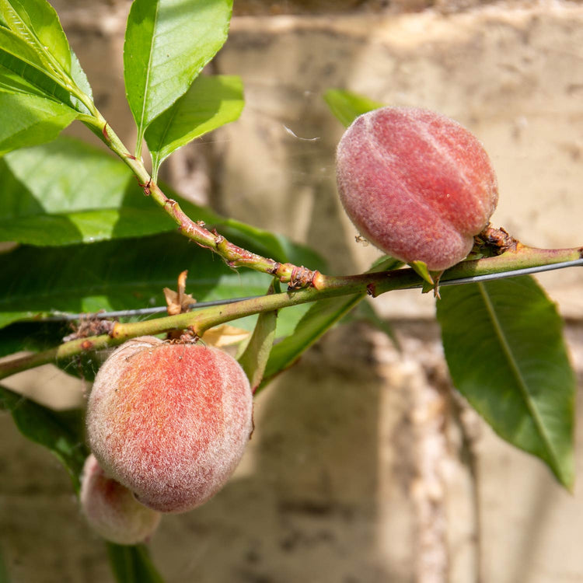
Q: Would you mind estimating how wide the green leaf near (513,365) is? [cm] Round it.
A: ~4 centimeters.
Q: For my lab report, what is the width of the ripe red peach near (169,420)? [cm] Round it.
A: ~4 centimeters.
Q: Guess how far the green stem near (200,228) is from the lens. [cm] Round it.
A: ~23 centimeters.
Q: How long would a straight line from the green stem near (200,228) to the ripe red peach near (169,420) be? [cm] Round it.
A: ~5 centimeters.
